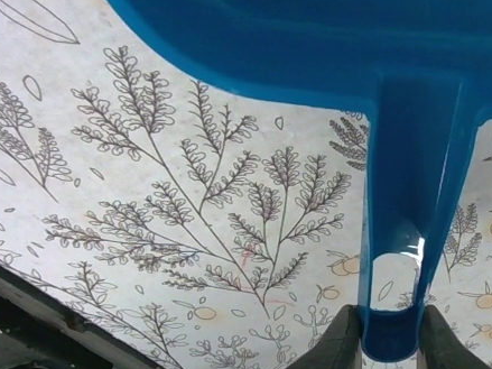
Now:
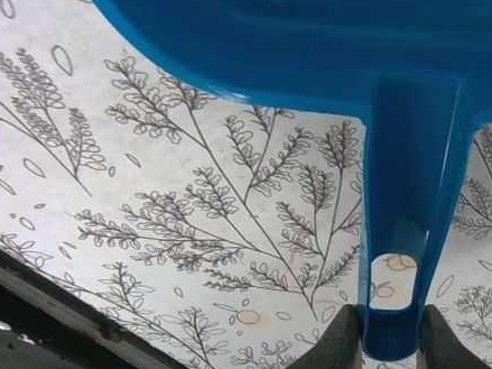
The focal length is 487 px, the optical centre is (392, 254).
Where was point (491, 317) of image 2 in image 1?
hidden
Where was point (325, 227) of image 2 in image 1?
[274, 236]
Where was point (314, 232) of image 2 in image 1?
[263, 240]
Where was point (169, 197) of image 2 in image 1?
[130, 206]
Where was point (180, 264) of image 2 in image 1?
[141, 264]
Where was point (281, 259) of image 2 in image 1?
[234, 263]
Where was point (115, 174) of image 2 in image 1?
[81, 185]
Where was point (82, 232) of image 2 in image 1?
[49, 234]
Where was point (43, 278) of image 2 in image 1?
[11, 273]
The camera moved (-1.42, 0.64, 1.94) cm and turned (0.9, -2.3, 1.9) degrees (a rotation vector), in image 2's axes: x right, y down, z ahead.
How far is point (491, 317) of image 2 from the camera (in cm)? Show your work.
In image 1: hidden, so can't triangulate
Depth by eye ~ 20.7 cm
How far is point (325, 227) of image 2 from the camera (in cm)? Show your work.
In image 1: (274, 236)
Lens distortion: small
Without the rotation = (274, 236) rotated by (-0.9, 2.3, -1.9) degrees = (294, 247)
Shift in x = 294 - 325 = -31 px
Pixels from centre = 294 - 392 = -98 px
Depth = (focal length * move right - pixels from centre * move ahead) / shift = (487 * (-1.42) - (-98) * 1.94) / (-31) = (-691.54 - (-190.12)) / (-31) = -501.42 / (-31) = 16.2 cm
